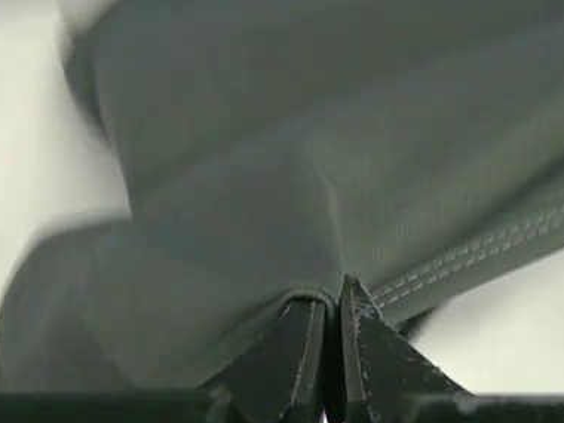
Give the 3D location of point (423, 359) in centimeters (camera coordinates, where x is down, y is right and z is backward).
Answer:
(2.3, 2.2, -8.7)

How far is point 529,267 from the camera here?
52.3 centimetres

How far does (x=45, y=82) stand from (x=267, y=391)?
0.56 meters

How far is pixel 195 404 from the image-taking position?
0.04 meters

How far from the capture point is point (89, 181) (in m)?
0.53

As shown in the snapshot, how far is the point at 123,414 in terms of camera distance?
3.3 centimetres

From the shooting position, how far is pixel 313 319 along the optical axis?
10.9cm

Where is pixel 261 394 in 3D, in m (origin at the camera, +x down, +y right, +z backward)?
(0.024, -0.003, -0.075)

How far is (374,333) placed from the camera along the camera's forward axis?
10.0cm

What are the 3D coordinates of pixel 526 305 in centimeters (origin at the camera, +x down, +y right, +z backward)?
(8.5, 22.1, -50.8)

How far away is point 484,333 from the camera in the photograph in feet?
1.63

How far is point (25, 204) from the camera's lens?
51.5 cm

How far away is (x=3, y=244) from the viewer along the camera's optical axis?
1.638 feet
